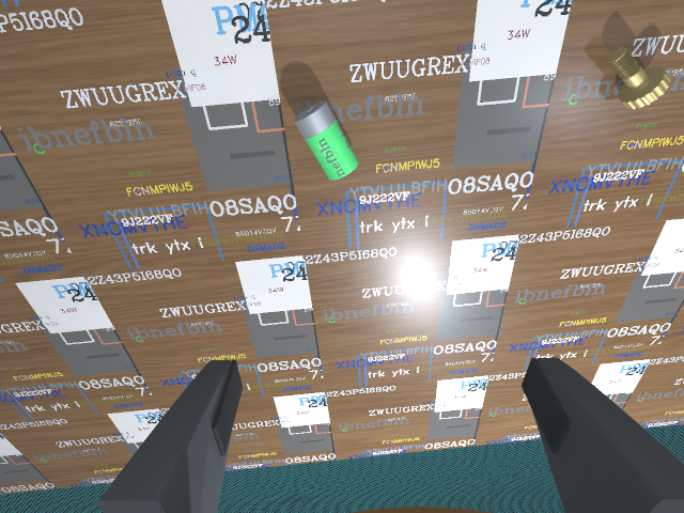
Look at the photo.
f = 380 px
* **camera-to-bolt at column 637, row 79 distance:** 260 mm
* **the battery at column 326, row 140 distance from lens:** 264 mm
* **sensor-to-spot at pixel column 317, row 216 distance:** 325 mm
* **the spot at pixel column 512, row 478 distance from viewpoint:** 1890 mm
